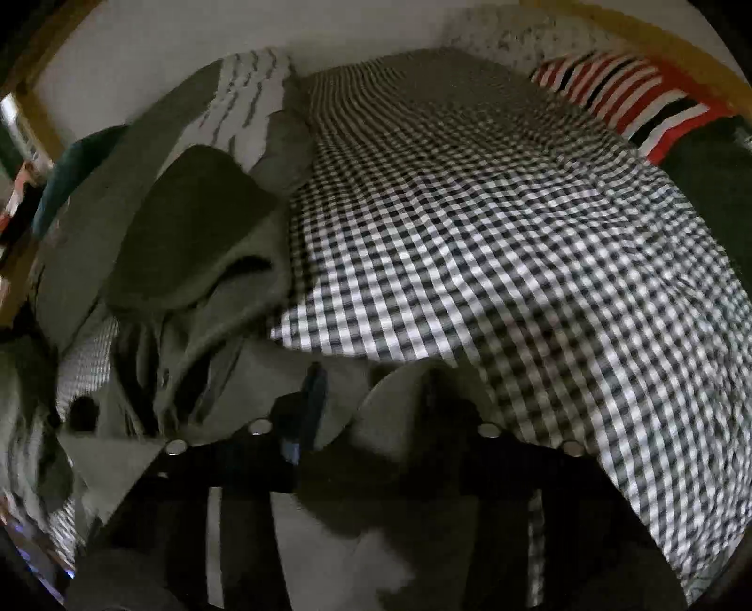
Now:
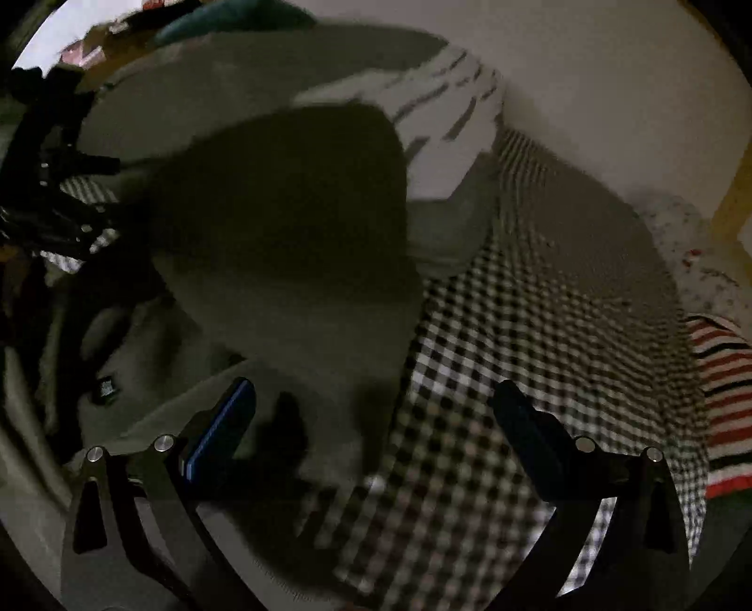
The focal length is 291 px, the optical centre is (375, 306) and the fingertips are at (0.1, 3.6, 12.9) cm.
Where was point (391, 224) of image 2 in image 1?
[244, 190]
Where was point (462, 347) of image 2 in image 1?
[328, 214]
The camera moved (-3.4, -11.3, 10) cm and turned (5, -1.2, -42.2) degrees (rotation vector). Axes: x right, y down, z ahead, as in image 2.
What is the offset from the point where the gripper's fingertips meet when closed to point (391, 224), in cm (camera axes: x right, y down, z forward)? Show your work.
Match in image 1: (244, 190)
Lens distortion: too large to triangulate
Depth by eye ≈ 19.4 cm
Right of the camera = (x − centre x) × depth / focal length = (391 − 375) × 19.4 / 291 = 1.1 cm
Down from the camera = (y − centre y) × depth / focal length = (224 − 306) × 19.4 / 291 = -5.5 cm
Offset = (right, down, depth) − fingertips = (1.1, -5.5, 19.4) − (0.1, 3.6, 12.9) = (1.0, -9.1, 6.5) cm
Would the fingertips close on that exact spot? no
